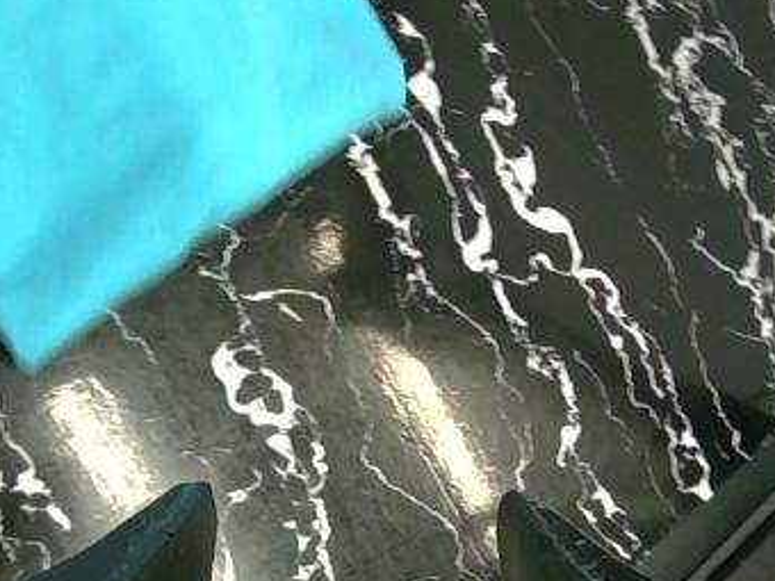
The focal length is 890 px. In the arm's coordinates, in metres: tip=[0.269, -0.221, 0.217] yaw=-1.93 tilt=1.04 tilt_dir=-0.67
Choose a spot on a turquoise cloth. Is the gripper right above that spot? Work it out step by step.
Turquoise cloth: pixel (39, 60)
Spot straight below the gripper: (101, 489)
Gap right in the picture ≈ -0.031 m
Gap up in the picture ≈ 0.152 m
Picture right, in the arm's axes = (cos(yaw), sin(yaw)) = (cos(-1.93), sin(-1.93)) = (-0.352, -0.936)
Picture up, in the arm's axes = (-sin(yaw), cos(yaw)) = (0.936, -0.352)
Move = gap right × picture right + gap up × picture up = -0.031 × (-0.352, -0.936) + 0.152 × (0.936, -0.352) = (0.153, -0.024) m
Goal = tip + move = (0.269, -0.221) + (0.153, -0.024) = (0.422, -0.245) m
Distance to move = √(0.153² + (-0.024)²) = 0.155 m
Lined up (within 0.02 m)? 0.155 ≥ 0.02, so no
